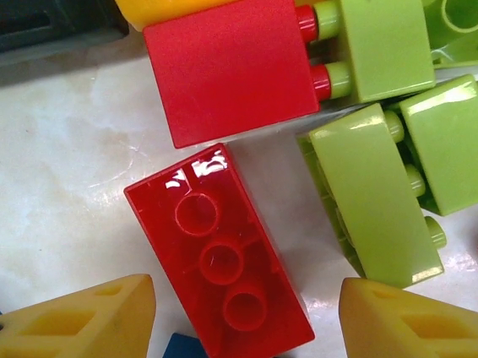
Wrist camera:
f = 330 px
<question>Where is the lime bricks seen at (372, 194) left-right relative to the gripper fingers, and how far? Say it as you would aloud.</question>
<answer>Three centimetres to the right.</answer>
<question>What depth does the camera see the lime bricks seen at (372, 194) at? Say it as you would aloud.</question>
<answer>Eight centimetres.</answer>
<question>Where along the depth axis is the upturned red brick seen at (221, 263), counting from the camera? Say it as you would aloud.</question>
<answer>Ten centimetres.</answer>
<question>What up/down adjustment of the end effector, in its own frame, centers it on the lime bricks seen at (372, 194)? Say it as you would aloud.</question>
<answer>Three centimetres up.</answer>
